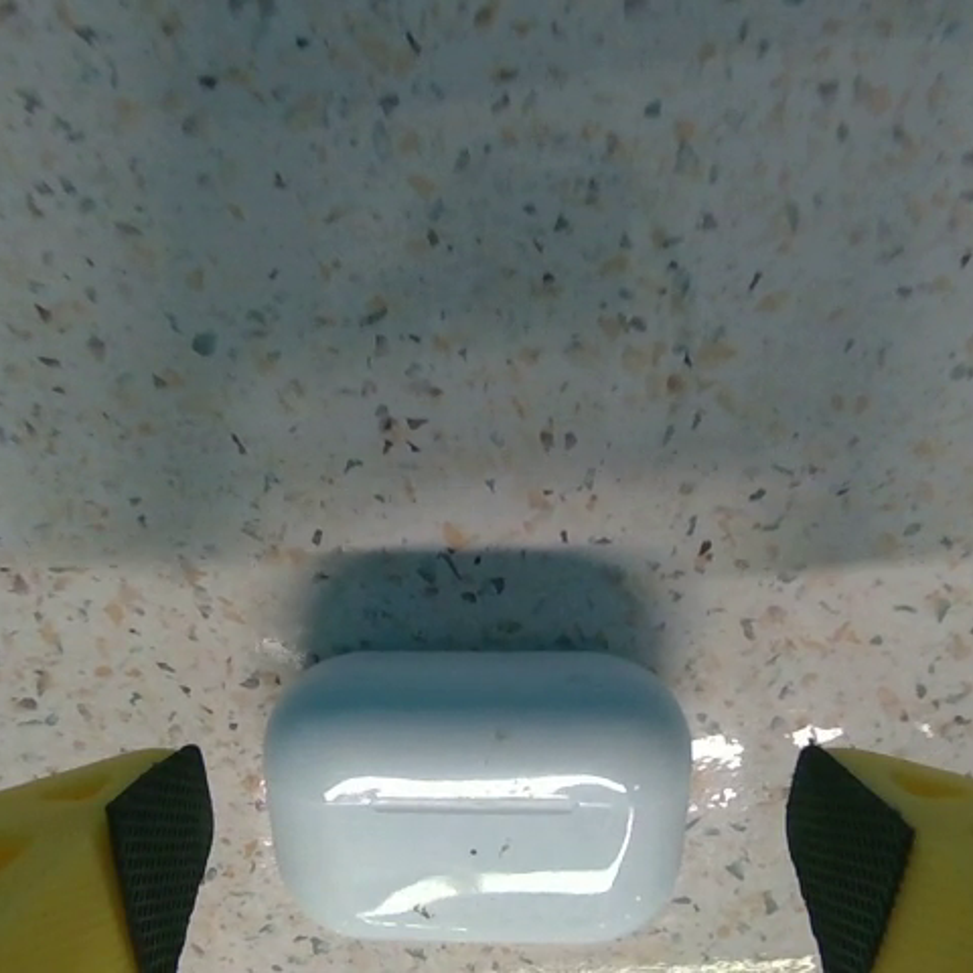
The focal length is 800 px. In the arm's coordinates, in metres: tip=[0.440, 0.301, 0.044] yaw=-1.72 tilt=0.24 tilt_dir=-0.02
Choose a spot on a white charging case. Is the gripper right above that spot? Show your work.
White charging case: at (479, 771)
Where the gripper would land: (498, 749)
Error right in the image ~ -0.003 m
Error up in the image ~ -0.002 m
Image right, in the arm's axes = (cos(yaw), sin(yaw)) = (cos(-1.72), sin(-1.72)) = (-0.149, -0.989)
Image up, in the arm's axes = (-sin(yaw), cos(yaw)) = (0.989, -0.149)
Move = error right * image right + error up * image up = -0.003 * (-0.149, -0.989) + (-0.002) * (0.989, -0.149) = (-0.002, 0.003) m
New position = tip + move = (0.440, 0.301) + (-0.002, 0.003) = (0.438, 0.304) m
Length of the move = sqrt((-0.002)**2 + 0.003**2) = 0.004 m
Lined up (within 0.02 m)? 0.004 < 0.02, so yes
